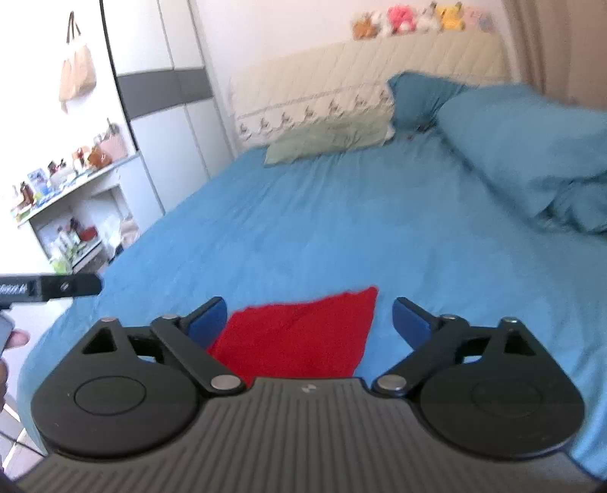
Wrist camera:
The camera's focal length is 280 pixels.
Along the viewing direction, how far away is the surface at [381, 82] (metres)?

1.38 m

Along the viewing direction, how far away is the surface at [82, 178] (metres)?

0.92 m

Along the viewing direction, how far away is the surface at [255, 117] (metres)?

1.67 m

